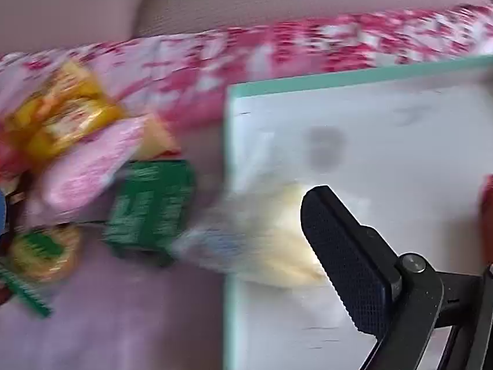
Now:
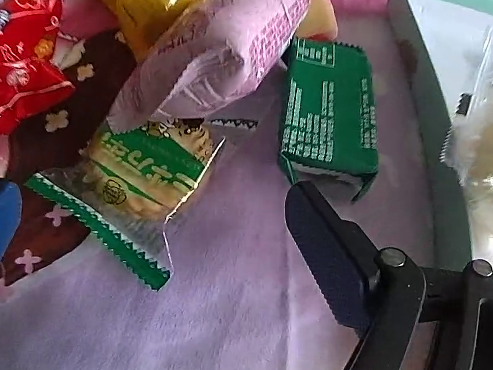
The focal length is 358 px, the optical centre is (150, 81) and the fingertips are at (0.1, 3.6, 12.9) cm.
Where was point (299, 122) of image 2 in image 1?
[120, 220]
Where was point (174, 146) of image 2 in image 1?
[52, 240]
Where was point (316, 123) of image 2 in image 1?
[131, 220]
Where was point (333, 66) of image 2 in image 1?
[157, 179]
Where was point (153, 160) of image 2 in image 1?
[42, 248]
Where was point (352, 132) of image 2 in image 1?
[152, 224]
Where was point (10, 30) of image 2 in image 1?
out of view
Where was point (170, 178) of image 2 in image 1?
[49, 257]
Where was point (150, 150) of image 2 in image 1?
[41, 243]
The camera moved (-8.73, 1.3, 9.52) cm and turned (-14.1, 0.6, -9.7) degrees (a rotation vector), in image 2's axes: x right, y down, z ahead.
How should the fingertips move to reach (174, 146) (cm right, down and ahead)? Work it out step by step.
Match in image 1: (52, 240)
Lens distortion: too large to triangulate
Estimated depth ≈ 13.4 cm
Right of the camera = (x - centre x) * depth / focal length = (174 - 150) * 13.4 / 358 = 0.9 cm
Down from the camera = (y - centre y) * depth / focal length = (146 - 81) * 13.4 / 358 = 2.4 cm
Offset = (right, down, depth) - fingertips = (0.9, 2.4, 13.4) - (0.1, 3.6, 12.9) = (0.8, -1.2, 0.5) cm
Between the fingers? maybe
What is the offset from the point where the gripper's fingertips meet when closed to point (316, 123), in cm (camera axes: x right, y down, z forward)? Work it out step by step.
Match in image 1: (131, 220)
Lens distortion: too large to triangulate
Estimated depth ≈ 12.6 cm
Right of the camera ≈ 6.4 cm
Down from the camera ≈ 1.6 cm
Offset = (right, down, depth) - fingertips = (6.4, 1.6, 12.6) - (0.1, 3.6, 12.9) = (6.3, -2.0, -0.3) cm
Between the fingers? no
